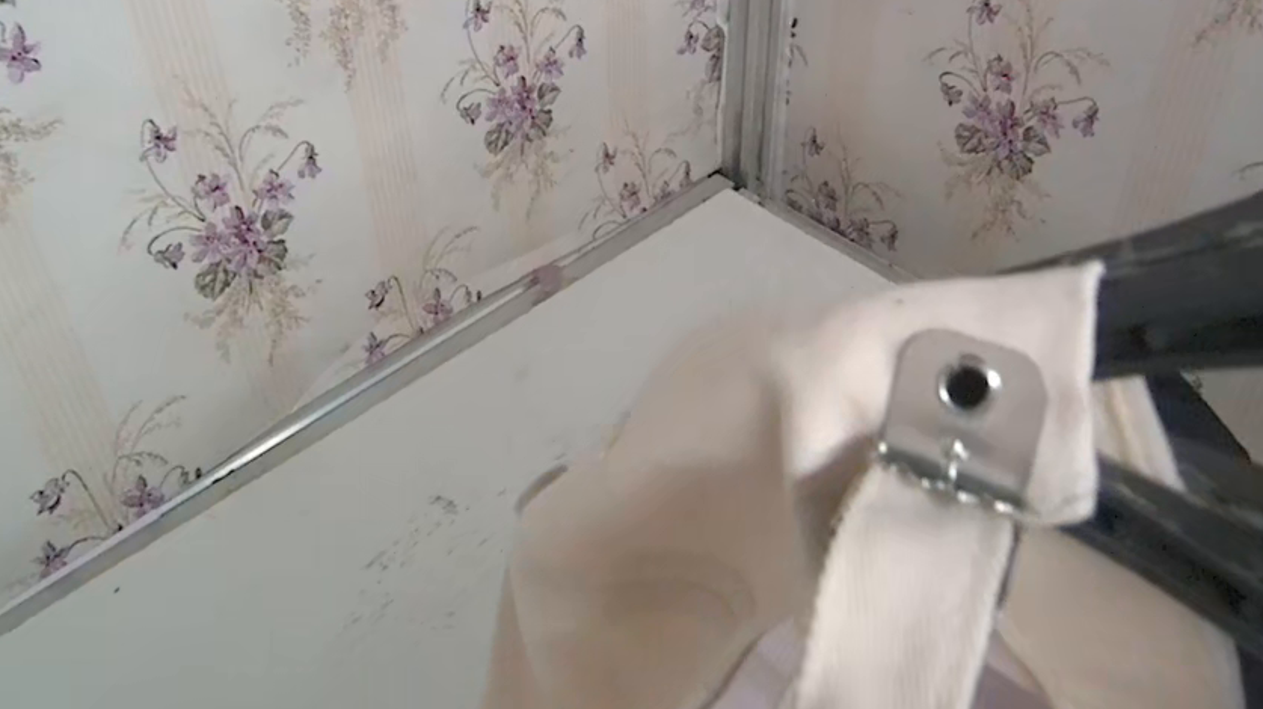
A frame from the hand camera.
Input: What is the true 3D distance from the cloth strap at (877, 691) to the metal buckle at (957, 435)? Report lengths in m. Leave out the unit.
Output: 0.029
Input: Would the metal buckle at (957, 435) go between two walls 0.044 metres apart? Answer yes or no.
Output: Yes
